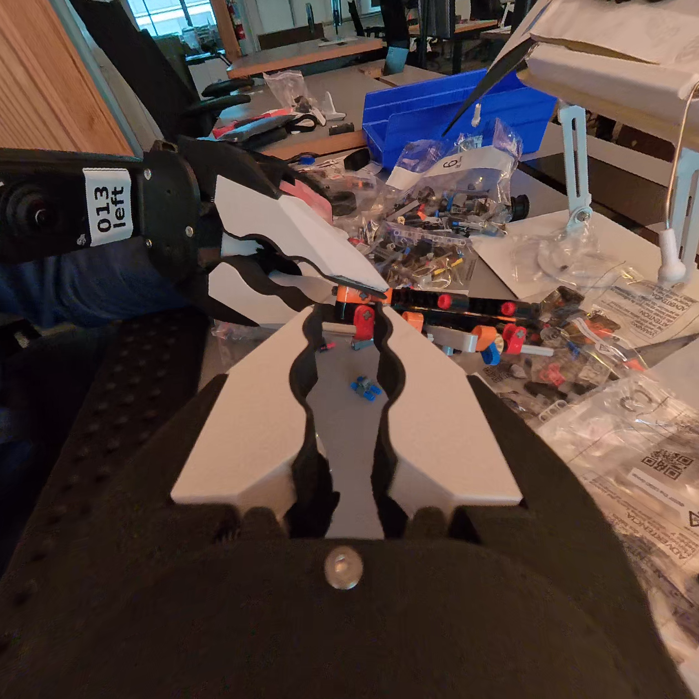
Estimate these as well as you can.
### quick check: the spot at pixel column 255, row 195 or the spot at pixel column 547, row 151 closer to cam?
It looks like the spot at pixel column 255, row 195 is nearer.

### Give me the range from the camera to the spot at pixel column 684, row 534. Use millimeters.
170 mm.

### Compare the depth of the spot at pixel column 692, row 176 and the spot at pixel column 331, row 311; which is closer to the camera?
The closer one is the spot at pixel column 331, row 311.

### How far is the spot at pixel column 46, row 251 from where the picture was taken, in millimeters?
The depth is 151 mm.

